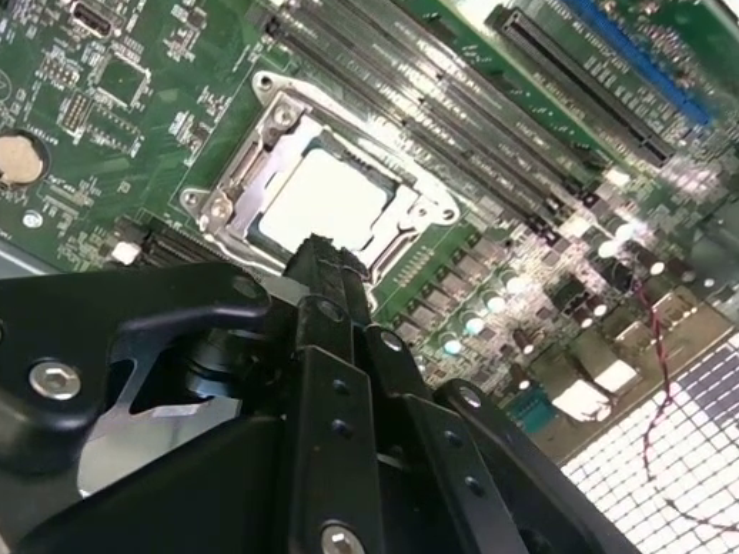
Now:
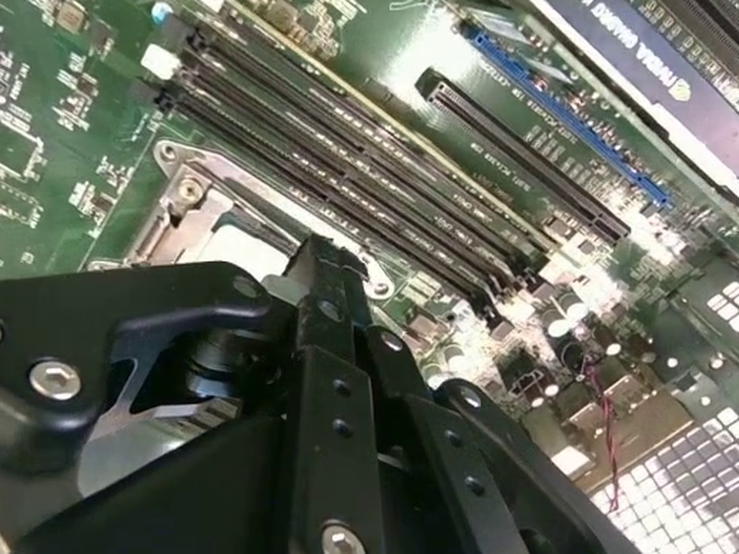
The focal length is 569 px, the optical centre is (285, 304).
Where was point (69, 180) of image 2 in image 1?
[171, 110]
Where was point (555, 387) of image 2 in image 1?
[603, 307]
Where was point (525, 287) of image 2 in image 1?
[581, 205]
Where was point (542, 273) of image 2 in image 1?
[597, 192]
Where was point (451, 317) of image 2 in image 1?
[509, 243]
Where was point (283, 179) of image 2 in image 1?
[368, 106]
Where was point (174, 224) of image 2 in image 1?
[267, 149]
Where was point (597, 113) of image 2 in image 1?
[666, 18]
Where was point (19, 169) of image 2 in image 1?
[126, 99]
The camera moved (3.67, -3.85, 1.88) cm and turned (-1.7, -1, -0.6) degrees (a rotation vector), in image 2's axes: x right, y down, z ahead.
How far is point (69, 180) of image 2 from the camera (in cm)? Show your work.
Match in image 1: (171, 110)
Lens distortion: small
With the camera's turn undone = (171, 110) rotated by (1.7, 1, 0.6) degrees = (182, 90)
Shift in x = 182 − 69 = 113 px
Pixels from centre = 182 − 285 = -103 px
Depth = (focal length × move right − pixels from centre × move ahead) ÷ shift = (569 × 3.67 − (-103) × 1.88) ÷ 113 = (2088.23 − (-193.64)) ÷ 113 = 2281.87 ÷ 113 = 20.2 cm
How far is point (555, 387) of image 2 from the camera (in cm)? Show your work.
Match in image 1: (603, 307)
Lens distortion: small
With the camera's turn undone = (603, 307) rotated by (1.7, 1, 0.6) degrees = (616, 293)
Shift in y = 293 − 387 = -94 px
Pixels from centre = 293 − 304 = -11 px
Depth = (focal length × move down − pixels from centre × move ahead) ÷ shift = (569 × (-3.85) − (-11) × 1.88) ÷ (-94) = (-2190.65 − (-20.68)) ÷ (-94) = -2169.97 ÷ (-94) = 23.1 cm
